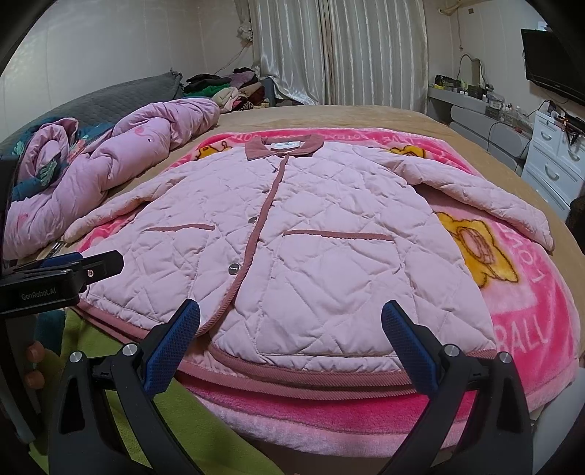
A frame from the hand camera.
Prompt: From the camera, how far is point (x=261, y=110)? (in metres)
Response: It's about 1.583 metres away.

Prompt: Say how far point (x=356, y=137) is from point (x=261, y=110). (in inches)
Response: That's roughly 47.3 inches.

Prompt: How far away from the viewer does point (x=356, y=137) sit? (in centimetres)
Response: 71.1 centimetres from the camera.

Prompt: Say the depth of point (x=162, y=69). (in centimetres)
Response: I'd say 154.4 centimetres.

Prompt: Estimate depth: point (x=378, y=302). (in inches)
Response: Close to 7.6 inches.

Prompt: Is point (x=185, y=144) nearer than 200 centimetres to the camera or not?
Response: Yes

